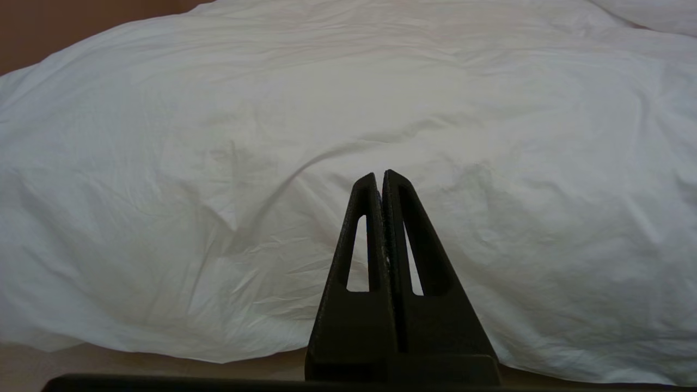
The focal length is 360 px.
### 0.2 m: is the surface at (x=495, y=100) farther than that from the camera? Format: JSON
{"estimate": true}

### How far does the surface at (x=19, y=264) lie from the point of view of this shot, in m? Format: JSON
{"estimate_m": 0.484}

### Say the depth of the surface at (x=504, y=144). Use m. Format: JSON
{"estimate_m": 0.439}

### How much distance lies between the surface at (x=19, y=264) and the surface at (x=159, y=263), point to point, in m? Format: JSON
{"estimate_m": 0.207}

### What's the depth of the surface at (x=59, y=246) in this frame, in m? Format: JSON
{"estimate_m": 0.481}

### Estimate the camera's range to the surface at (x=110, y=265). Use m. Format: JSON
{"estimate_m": 0.472}

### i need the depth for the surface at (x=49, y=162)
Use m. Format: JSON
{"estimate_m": 0.465}

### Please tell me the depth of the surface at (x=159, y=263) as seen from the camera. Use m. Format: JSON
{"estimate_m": 0.458}

